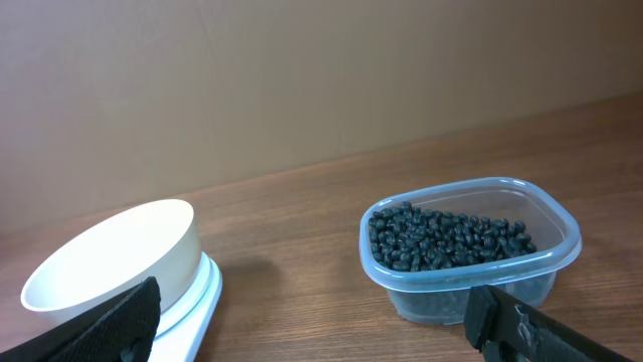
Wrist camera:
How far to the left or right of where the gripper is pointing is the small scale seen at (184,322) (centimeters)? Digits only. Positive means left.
13.4
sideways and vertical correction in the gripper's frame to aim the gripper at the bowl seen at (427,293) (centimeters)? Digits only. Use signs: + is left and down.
-7.9, 10.3
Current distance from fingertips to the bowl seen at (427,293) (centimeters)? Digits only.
17.1
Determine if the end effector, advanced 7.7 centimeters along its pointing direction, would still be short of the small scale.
yep
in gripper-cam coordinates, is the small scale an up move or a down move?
down
